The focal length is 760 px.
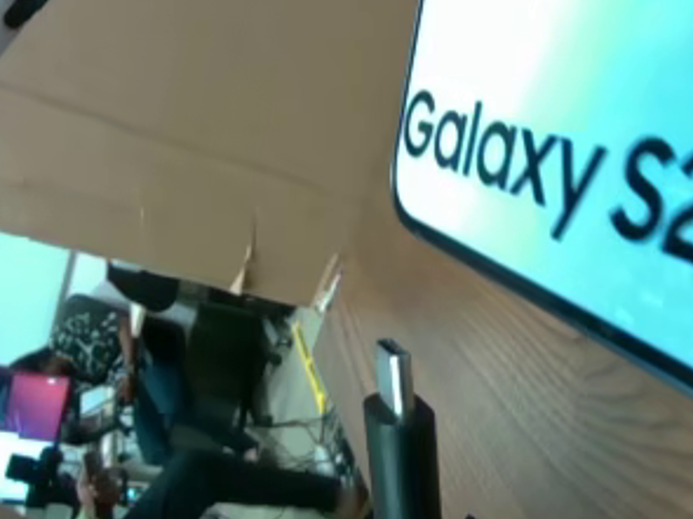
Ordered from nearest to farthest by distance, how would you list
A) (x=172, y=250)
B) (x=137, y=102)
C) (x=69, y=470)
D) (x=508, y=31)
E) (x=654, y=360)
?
(x=654, y=360) → (x=508, y=31) → (x=137, y=102) → (x=172, y=250) → (x=69, y=470)

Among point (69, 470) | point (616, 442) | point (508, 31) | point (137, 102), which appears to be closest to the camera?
point (508, 31)

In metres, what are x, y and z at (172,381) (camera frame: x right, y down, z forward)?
(-0.787, 0.569, 3.596)

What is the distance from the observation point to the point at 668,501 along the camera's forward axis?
37.2 centimetres

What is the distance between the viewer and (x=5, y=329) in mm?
3923

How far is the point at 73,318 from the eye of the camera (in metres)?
3.831

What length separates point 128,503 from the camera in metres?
2.237

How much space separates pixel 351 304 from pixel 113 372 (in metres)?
3.014

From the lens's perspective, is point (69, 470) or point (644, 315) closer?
point (644, 315)

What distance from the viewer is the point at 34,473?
2.412m

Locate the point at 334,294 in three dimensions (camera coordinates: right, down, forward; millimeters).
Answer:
(-11, 44, 927)

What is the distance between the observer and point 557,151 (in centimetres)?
7.3

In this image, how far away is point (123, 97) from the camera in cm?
81.3

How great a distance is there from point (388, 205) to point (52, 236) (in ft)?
1.156

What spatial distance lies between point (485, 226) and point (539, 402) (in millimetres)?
441

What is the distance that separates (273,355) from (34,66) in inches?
119.14

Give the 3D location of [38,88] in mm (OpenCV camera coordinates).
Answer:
(-296, -166, 790)

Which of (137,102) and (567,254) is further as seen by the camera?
(137,102)

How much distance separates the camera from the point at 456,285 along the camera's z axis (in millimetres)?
648

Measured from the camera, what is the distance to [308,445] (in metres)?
3.185

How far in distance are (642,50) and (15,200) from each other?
2.724ft

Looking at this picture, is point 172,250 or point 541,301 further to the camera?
point 172,250
